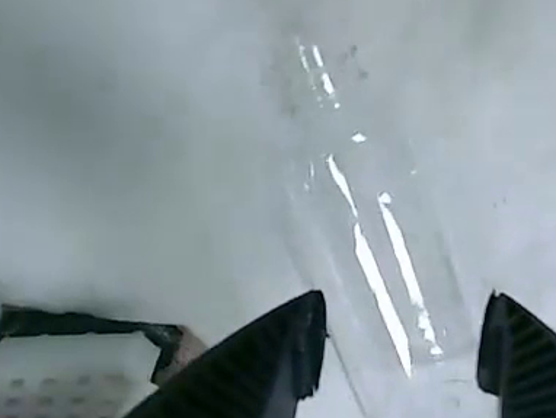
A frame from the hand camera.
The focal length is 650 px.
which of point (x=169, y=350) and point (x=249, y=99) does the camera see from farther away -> point (x=169, y=350)
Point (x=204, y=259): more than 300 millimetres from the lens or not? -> no
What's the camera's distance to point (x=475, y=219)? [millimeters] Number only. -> 169
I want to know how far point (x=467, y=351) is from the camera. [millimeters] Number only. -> 191
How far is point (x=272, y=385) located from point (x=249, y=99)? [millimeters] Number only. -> 82
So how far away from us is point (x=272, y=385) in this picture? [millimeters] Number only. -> 106
